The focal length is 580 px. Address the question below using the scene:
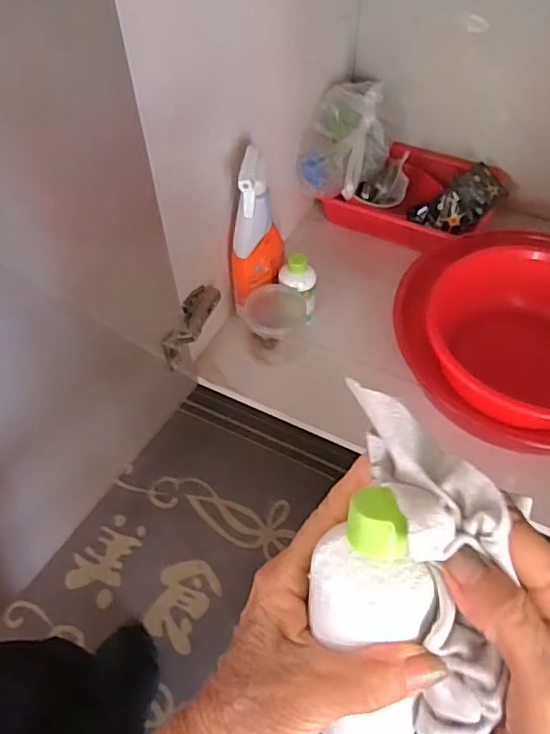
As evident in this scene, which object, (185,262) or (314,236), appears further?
(314,236)

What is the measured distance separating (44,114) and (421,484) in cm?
38.7

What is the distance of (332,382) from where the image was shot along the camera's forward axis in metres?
0.843

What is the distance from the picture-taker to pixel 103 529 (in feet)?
2.548

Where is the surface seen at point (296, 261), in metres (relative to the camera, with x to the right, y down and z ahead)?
(0.029, -0.145, 0.797)

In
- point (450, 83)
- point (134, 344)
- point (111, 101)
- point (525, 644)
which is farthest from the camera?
point (450, 83)

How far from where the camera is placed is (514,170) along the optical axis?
38.28 inches

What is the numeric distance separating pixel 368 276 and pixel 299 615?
2.260 ft

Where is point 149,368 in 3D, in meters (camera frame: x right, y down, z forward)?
(-0.151, 0.002, 0.698)

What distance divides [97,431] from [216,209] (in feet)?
0.987

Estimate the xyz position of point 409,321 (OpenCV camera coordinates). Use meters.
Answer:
(0.179, -0.061, 0.774)

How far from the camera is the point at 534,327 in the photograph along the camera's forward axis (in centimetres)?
81.7

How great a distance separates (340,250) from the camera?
0.928 meters

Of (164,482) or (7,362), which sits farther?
(164,482)

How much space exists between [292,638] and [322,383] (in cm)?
60.9

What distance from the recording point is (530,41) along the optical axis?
869 millimetres

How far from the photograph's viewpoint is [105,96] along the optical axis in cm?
46.3

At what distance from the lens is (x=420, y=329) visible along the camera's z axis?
0.771m

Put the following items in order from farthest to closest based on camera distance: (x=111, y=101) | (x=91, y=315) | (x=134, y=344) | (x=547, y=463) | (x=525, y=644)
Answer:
(x=547, y=463) → (x=134, y=344) → (x=91, y=315) → (x=111, y=101) → (x=525, y=644)

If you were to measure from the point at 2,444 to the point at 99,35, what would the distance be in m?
0.365

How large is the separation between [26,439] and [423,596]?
461 millimetres

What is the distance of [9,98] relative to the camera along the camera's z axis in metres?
0.410

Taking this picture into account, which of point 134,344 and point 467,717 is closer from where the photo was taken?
point 467,717
